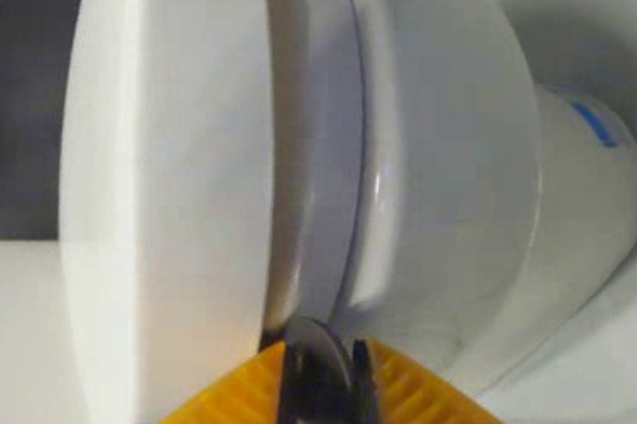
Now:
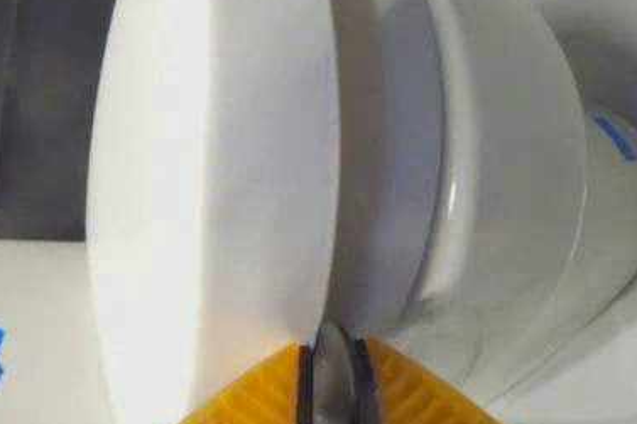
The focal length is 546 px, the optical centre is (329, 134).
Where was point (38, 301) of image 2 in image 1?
[16, 301]
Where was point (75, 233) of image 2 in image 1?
[50, 232]
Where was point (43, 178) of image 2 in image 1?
[29, 175]
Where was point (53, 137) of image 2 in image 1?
[37, 136]
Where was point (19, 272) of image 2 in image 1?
out of view
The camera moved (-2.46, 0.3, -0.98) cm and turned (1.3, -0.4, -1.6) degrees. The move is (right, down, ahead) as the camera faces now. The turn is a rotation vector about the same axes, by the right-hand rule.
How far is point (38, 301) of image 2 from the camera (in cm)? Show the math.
Same point in image 1: (16, 301)
Lens distortion: too large to triangulate
Depth by eye ~ 48.1 cm
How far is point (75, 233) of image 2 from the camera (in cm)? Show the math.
Same point in image 1: (50, 232)
Lens distortion: too large to triangulate
Depth by eye ~ 121.5 cm
